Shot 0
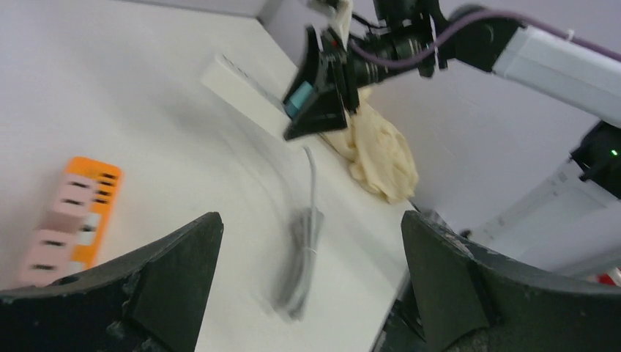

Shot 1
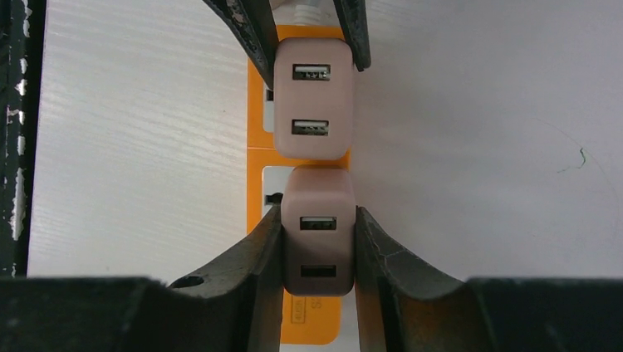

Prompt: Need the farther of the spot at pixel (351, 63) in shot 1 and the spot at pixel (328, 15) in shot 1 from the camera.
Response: spot at pixel (328, 15) in shot 1

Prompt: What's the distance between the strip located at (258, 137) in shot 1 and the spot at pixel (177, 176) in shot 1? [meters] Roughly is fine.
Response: 0.08

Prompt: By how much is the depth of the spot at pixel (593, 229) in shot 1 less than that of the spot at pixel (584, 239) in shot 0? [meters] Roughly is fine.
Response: 0.52

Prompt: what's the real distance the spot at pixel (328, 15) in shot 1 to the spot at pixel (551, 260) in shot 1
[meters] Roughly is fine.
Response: 0.19

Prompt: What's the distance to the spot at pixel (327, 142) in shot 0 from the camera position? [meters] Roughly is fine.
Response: 0.71

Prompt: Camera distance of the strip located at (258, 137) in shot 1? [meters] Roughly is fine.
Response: 0.16

